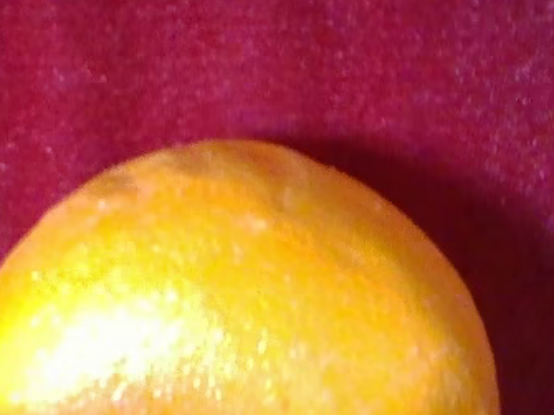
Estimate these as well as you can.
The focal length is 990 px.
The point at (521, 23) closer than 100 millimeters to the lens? No.
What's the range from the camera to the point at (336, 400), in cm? The camera is 11.6 centimeters from the point at (336, 400).
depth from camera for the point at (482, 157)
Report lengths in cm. About 16.1 centimeters from the camera.
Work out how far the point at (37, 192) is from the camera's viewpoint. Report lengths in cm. That's 16.5 centimeters.
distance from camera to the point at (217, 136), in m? Estimated at 0.161 meters.
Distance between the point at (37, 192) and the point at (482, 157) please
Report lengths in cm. roughly 7.2 centimeters
